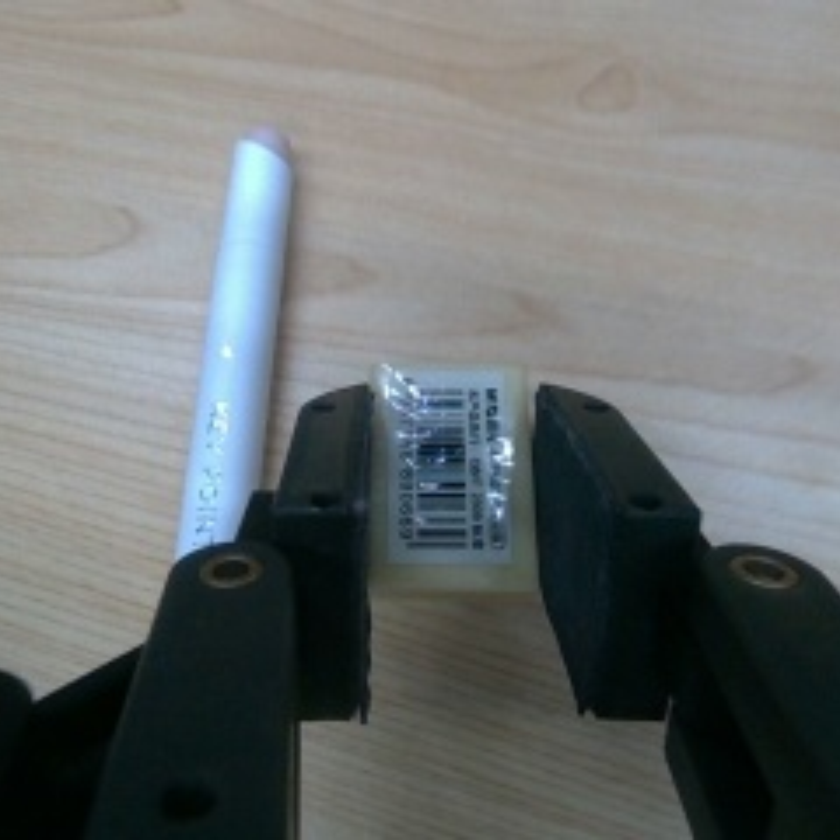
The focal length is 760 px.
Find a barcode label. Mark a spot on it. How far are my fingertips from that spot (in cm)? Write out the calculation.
Where the fingertips would meet: pixel (437, 463), depth ≈ 11.2 cm
Barcode label: pixel (446, 407), depth ≈ 10.8 cm
Forward = object depth − fingertip depth = 10.8 − 11.2 = -0.4 cm
Right of the fingertips ≈ 0.1 cm
Down from the fingertips ≈ -0.8 cm
Distance = √(forward² + right² + down²) = √((-0.4)² + 0.1² + (-0.8)²) = 0.9 cm
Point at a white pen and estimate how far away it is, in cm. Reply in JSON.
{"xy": [225, 449], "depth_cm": 12.6}
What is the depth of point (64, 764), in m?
0.064
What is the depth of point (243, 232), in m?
0.143
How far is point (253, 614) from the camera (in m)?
0.066
